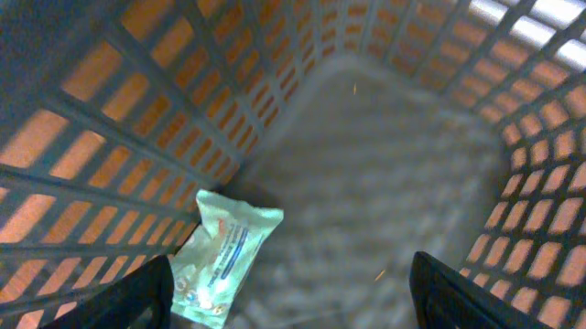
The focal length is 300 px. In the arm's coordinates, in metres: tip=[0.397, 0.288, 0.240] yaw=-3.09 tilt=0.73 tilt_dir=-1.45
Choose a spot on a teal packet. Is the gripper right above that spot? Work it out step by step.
Teal packet: pixel (214, 257)
Going straight down, the gripper lands at: (306, 253)
Error right in the image ≈ -0.080 m
Error up in the image ≈ -0.002 m
Image right, in the arm's axes = (cos(yaw), sin(yaw)) = (cos(-3.09), sin(-3.09)) = (-0.999, -0.052)
Image up, in the arm's axes = (-sin(yaw), cos(yaw)) = (0.052, -0.999)
Move = error right × image right + error up × image up = -0.080 × (-0.999, -0.052) + (-0.002) × (0.052, -0.999) = (0.080, 0.006) m
New position = tip + move = (0.397, 0.288) + (0.080, 0.006) = (0.477, 0.294) m
Length of the move = √(0.080² + 0.006²) = 0.080 m
Lined up (within 0.02 m)? 0.080 ≥ 0.02, so no
